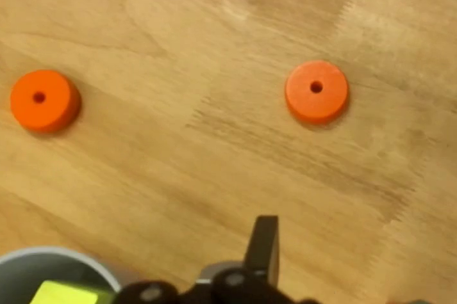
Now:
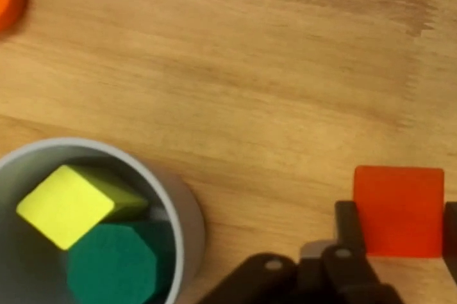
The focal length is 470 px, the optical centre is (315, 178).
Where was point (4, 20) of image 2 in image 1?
[54, 125]
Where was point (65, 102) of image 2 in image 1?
[79, 201]
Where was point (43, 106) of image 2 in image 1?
[60, 201]
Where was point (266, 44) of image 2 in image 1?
[259, 198]
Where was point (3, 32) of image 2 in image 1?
[50, 134]
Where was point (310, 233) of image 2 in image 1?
out of view
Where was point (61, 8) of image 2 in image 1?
[102, 126]
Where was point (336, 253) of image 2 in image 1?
on the gripper
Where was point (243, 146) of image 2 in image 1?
hidden
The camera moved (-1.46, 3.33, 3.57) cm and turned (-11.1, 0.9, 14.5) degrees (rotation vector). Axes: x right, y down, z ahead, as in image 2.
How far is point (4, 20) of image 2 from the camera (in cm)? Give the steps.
Match in image 1: (54, 125)
Lens distortion: small
Without the rotation = (54, 125) rotated by (11.1, -0.9, -14.5) degrees = (20, 102)
Parallax in y = 102 - 20 = 82 px
Pixels from centre = 102 - 178 = -76 px
Depth = (focal length * move down - pixels from centre * move ahead) / parallax = (470 * 3.33 - (-76) * 3.57) / 82 = (1565.1 - (-271.32)) / 82 = 1836.42 / 82 = 22.4 cm
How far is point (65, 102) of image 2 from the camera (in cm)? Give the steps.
Match in image 1: (79, 201)
Lens distortion: small
Without the rotation = (79, 201) rotated by (11.1, -0.9, -14.5) degrees = (72, 170)
Parallax in y = 170 - 102 = 68 px
Pixels from centre = 170 - 178 = -8 px
Depth = (focal length * move down - pixels from centre * move ahead) / parallax = (470 * 3.33 - (-8) * 3.57) / 68 = (1565.1 - (-28.56)) / 68 = 1593.66 / 68 = 23.4 cm
